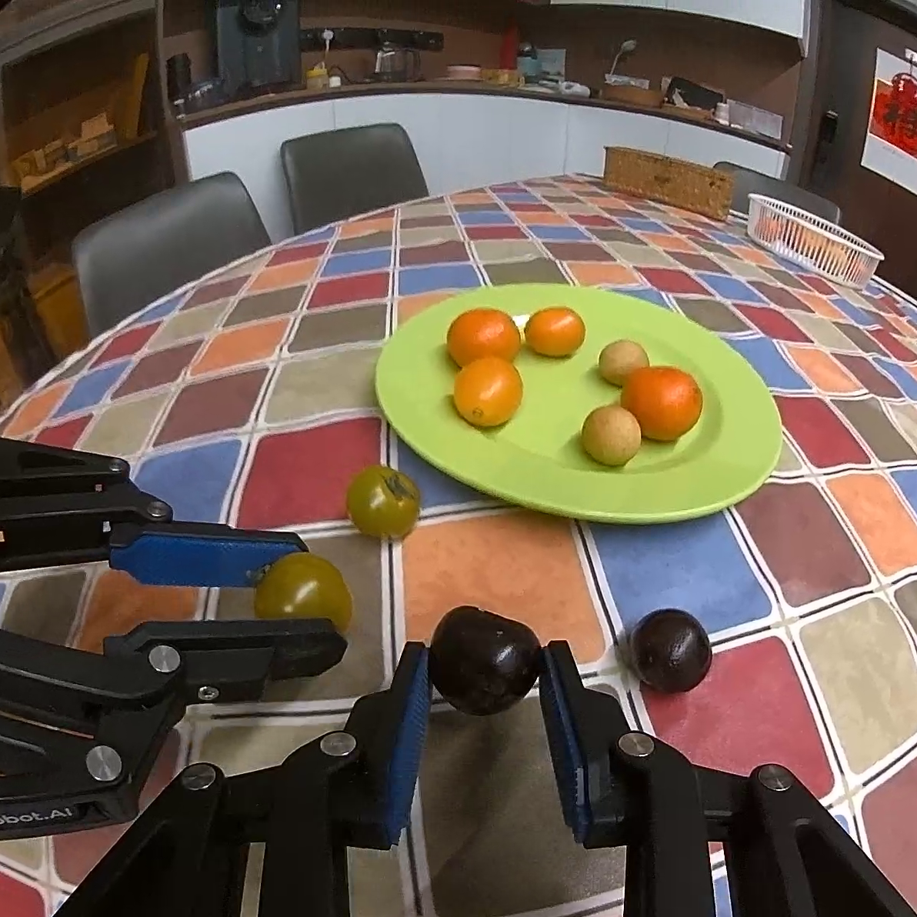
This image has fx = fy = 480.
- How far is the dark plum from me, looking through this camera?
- ~106 mm
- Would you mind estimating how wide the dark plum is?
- ~28 mm
